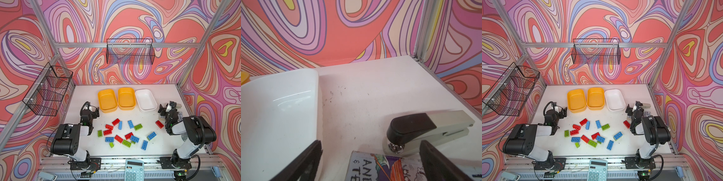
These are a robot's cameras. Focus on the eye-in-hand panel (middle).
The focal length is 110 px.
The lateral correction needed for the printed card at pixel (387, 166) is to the right.
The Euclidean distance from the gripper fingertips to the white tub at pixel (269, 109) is 0.282 metres.
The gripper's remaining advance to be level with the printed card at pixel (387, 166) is 0.019 metres.
